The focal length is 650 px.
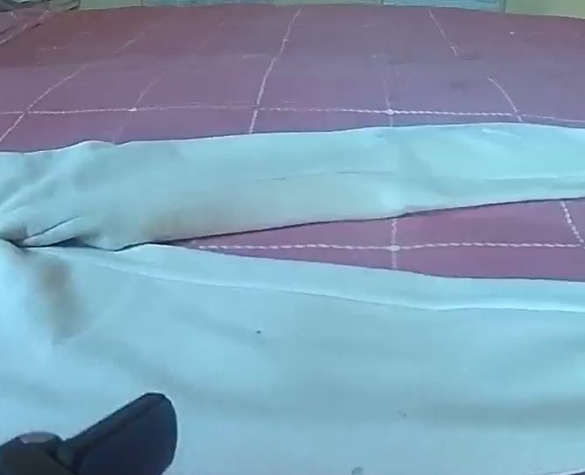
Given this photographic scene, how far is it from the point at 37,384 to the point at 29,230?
0.193 metres

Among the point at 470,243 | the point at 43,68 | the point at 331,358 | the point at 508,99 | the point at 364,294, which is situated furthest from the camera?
the point at 43,68

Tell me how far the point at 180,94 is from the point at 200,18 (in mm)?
606

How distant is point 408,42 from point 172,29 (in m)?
0.475

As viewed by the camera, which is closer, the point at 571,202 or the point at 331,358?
the point at 331,358

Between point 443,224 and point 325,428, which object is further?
point 443,224

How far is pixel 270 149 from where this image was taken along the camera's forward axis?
2.020ft

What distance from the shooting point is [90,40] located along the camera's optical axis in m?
1.205

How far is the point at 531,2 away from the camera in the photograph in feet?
6.615

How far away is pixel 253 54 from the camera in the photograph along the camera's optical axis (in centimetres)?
102.2

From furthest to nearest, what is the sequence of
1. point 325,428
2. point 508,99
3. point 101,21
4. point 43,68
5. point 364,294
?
1. point 101,21
2. point 43,68
3. point 508,99
4. point 364,294
5. point 325,428

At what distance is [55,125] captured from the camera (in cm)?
75.2

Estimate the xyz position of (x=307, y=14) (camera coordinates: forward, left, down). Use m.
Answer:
(1.360, -0.023, -0.486)

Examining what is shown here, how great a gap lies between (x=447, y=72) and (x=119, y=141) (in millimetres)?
487

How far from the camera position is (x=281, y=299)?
41.1 cm

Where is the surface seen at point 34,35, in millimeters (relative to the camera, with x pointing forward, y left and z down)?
(1311, 581, -440)

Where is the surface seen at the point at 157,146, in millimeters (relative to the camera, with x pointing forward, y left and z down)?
(646, 138, -92)

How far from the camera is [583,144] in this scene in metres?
0.644

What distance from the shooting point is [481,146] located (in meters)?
0.611

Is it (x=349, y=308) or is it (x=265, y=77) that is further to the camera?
(x=265, y=77)

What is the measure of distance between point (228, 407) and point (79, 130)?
20.23 inches

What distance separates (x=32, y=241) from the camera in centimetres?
48.8

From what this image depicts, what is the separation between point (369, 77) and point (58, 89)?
442 millimetres
